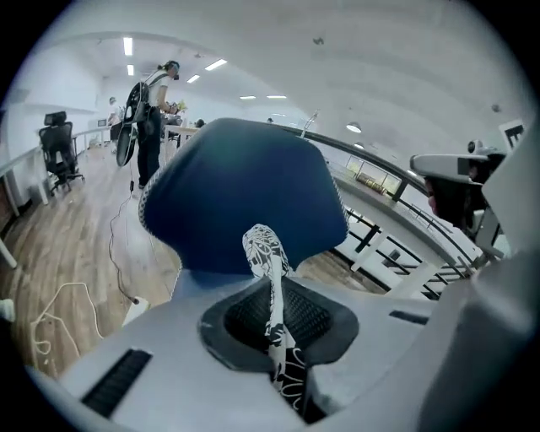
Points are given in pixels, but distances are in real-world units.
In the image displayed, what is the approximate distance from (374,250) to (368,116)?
5.364m

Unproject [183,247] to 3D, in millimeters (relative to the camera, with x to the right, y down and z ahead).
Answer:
(-212, 80, 269)

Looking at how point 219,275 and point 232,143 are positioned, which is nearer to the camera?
point 232,143

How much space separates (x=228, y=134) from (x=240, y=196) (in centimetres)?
11.8

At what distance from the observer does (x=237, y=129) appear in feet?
0.675

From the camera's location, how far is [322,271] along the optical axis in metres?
1.021

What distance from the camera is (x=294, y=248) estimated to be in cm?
31.4

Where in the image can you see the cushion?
[268, 254]

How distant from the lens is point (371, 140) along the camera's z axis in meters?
4.295

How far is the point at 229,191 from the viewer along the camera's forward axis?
9.12 inches

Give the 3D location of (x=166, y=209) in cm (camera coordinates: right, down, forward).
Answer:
(-19.5, -0.9, 20.0)

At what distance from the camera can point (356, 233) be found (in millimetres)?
1175

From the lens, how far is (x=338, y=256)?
118.8cm

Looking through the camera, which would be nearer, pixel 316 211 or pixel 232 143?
pixel 232 143

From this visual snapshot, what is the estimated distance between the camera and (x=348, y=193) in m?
0.600

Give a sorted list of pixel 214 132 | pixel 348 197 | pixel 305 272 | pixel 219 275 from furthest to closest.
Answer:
pixel 305 272
pixel 348 197
pixel 219 275
pixel 214 132

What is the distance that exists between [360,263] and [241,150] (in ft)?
4.443

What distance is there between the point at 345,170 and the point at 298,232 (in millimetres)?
898
